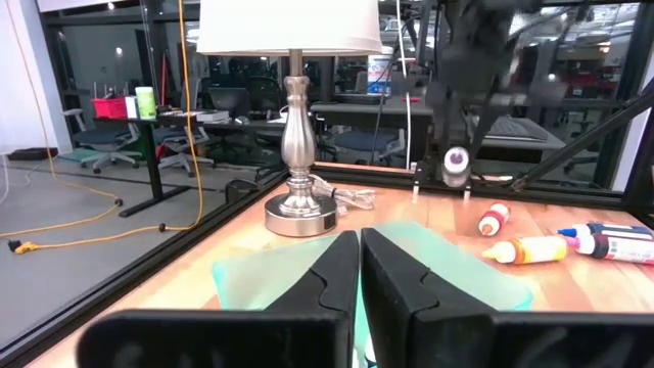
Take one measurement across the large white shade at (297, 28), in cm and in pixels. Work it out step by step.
Actual size ~ 26.4 cm
Opposite edges: (200, 28), (378, 28)
Size in the image = 378 - 200 = 178 px
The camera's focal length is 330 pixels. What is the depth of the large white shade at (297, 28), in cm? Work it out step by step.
Distance = focal length * actual size / size in the image = 330 * 26.4 / 178 = 48.9 cm
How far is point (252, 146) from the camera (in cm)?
306.4
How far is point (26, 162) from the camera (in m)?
3.381
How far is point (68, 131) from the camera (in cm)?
343.2
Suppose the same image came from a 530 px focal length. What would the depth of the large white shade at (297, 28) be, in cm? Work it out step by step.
Distance = focal length * actual size / size in the image = 530 * 26.4 / 178 = 78.6 cm
